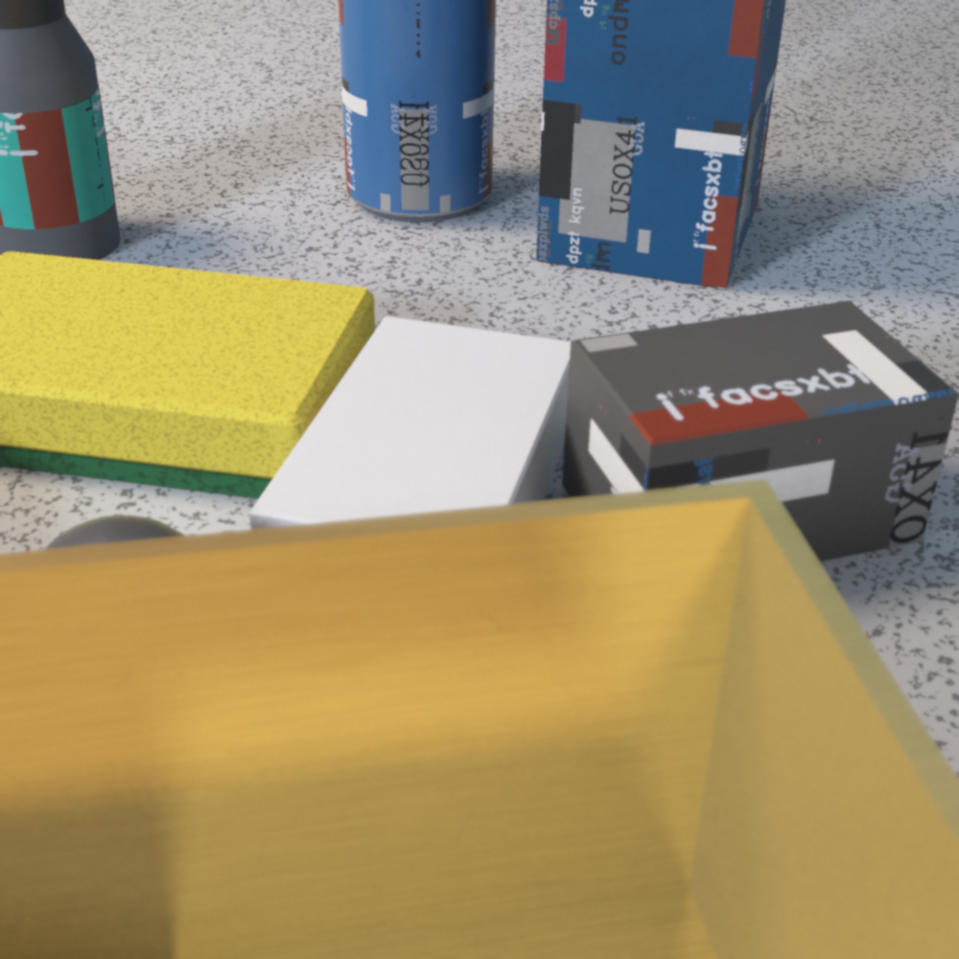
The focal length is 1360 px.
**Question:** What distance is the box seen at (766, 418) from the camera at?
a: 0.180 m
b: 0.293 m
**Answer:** b

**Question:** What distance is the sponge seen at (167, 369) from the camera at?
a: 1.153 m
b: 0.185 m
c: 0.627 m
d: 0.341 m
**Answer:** d

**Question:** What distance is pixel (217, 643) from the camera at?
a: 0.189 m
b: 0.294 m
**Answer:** a

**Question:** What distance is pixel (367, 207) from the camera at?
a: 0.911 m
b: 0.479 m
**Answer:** b

